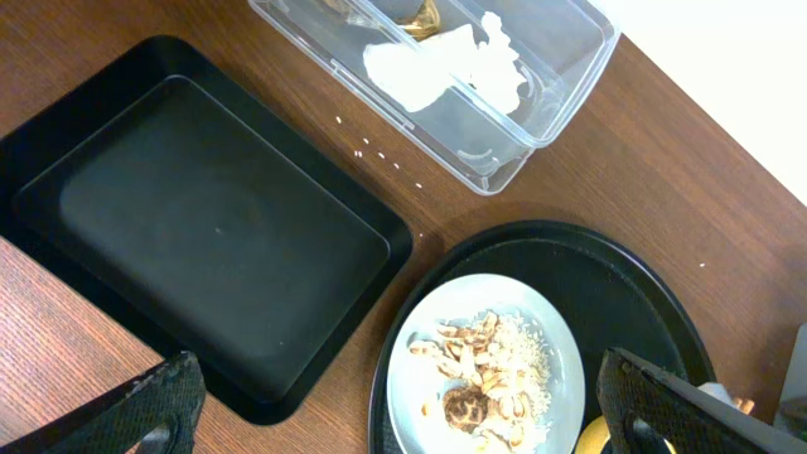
Measured sideways from the fingers, the position of the shallow black tray near column 178, row 206 is 18.2 cm to the left.
The fingertips would come level with the bowl near column 477, row 294 after a forward move of 23.7 cm.
Counting only the direction the gripper points, the shallow black tray near column 178, row 206 is ahead of the jaw tips by 23.2 cm.
Lining my fingers up with the bowl near column 477, row 294 takes a sideways move of 6.7 cm to the right.
